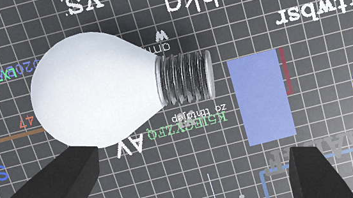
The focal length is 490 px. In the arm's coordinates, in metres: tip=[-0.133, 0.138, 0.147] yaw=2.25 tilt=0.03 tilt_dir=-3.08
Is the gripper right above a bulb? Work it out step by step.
Bulb: pixel (111, 87)
Spot straight below the gripper: (211, 37)
Offset right in the picture ≈ -0.043 m
Offset up in the picture ≈ -0.012 m
Picture right, in the arm's axes = (cos(yaw), sin(yaw)) = (cos(2.25), sin(2.25)) = (-0.628, 0.778)
Picture up, in the arm's axes = (-sin(yaw), cos(yaw)) = (-0.778, -0.628)
Move = offset right × picture right + offset up × picture up = -0.043 × (-0.628, 0.778) + (-0.012) × (-0.778, -0.628) = (0.036, -0.026) m
Goal = tip + move = (-0.133, 0.138) + (0.036, -0.026) = (-0.097, 0.112) m
Distance to move = √(0.036² + (-0.026)²) = 0.044 m
Lined up (within 0.02 m)? 0.044 ≥ 0.02, so no
